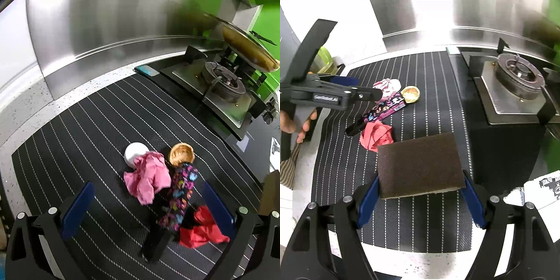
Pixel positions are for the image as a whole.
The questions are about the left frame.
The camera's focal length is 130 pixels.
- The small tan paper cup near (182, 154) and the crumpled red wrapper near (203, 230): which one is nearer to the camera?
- Looks like the crumpled red wrapper.
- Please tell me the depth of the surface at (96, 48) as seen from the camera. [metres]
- Maybe 0.202 m.
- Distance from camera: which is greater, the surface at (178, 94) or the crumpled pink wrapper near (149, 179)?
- I think the surface at (178, 94).
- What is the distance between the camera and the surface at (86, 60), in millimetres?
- The surface at (86, 60) sits about 202 mm away.
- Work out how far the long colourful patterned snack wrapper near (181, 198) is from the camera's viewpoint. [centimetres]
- About 12.4 cm from the camera.
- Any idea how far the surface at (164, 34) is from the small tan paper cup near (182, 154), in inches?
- My estimate is 13.0 in.
